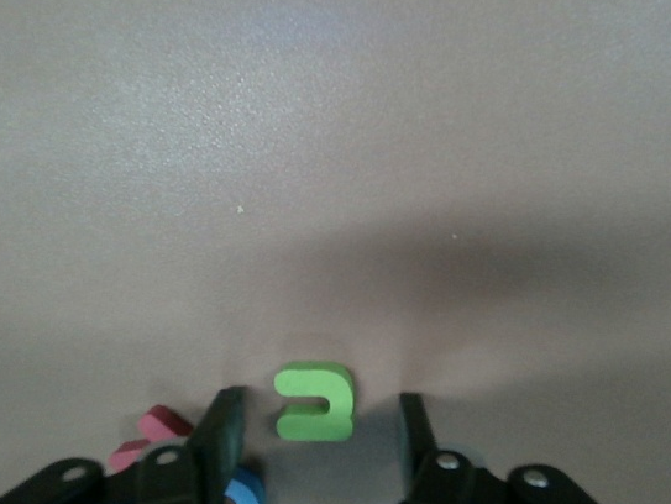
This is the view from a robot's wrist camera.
what depth is point (x=246, y=331) at
0.16 m
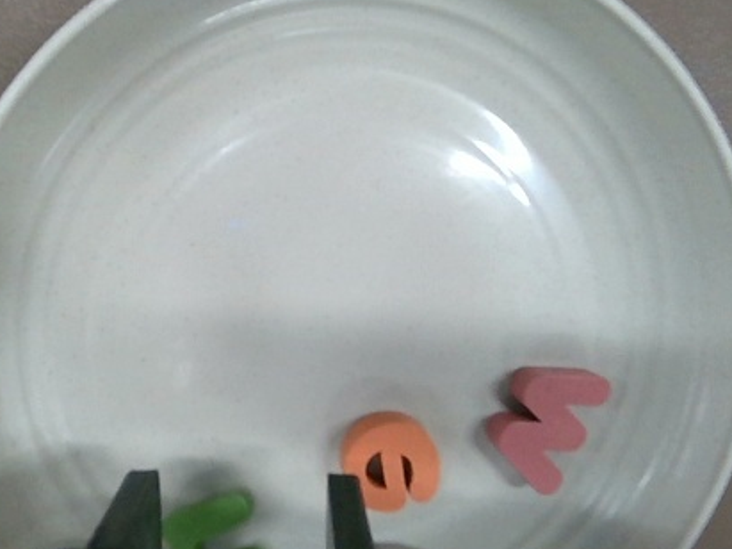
what depth is point (x=355, y=207) at
0.18 m
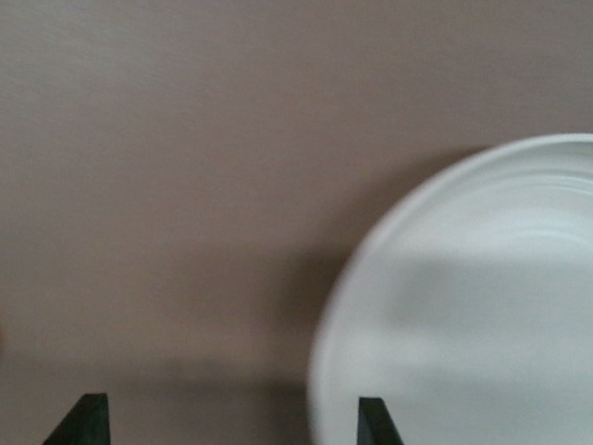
what depth is point (x=484, y=87) at
0.22 m
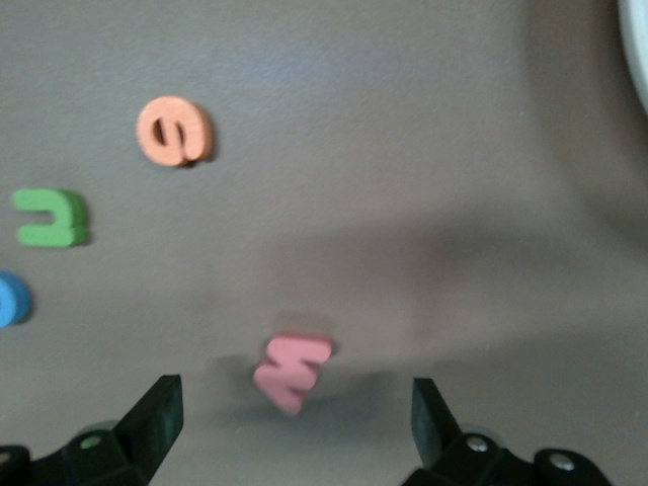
what depth is point (x=559, y=196) at
0.15 m
